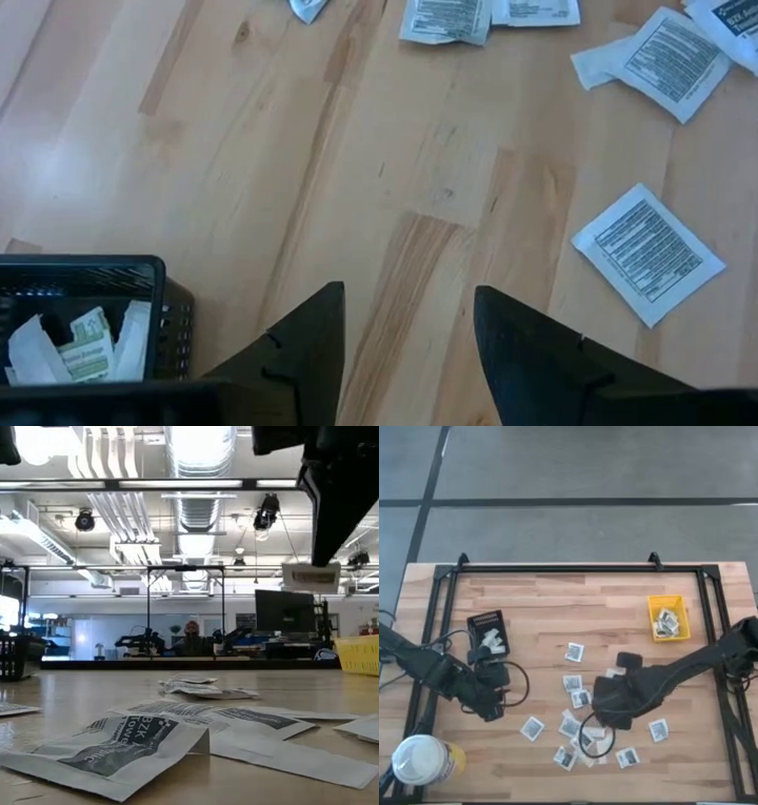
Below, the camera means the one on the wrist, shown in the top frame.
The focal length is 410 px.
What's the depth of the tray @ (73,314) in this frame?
22.4 cm or so.
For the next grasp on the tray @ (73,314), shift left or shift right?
Easy: left.
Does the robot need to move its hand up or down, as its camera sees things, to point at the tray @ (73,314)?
Down.
